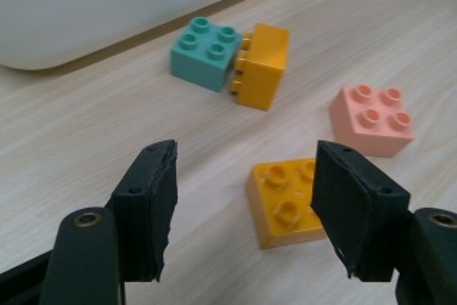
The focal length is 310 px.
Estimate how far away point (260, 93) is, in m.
0.162
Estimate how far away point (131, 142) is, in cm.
15.1
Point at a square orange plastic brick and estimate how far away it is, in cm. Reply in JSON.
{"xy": [371, 119], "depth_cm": 15.4}
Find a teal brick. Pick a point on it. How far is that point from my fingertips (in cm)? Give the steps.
Where the fingertips would meet: pixel (248, 168), depth ≈ 11.2 cm
Teal brick: pixel (207, 46), depth ≈ 16.6 cm
Ahead = object depth - fingertip depth = 16.6 - 11.2 = 5.4 cm
Right of the fingertips ≈ -1.7 cm
Down from the fingertips ≈ -6.2 cm
Distance = sqrt(ahead^2 + right^2 + down^2) = sqrt(5.4^2 + (-1.7)^2 + (-6.2)^2) = 8.4 cm
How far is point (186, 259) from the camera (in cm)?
12.5
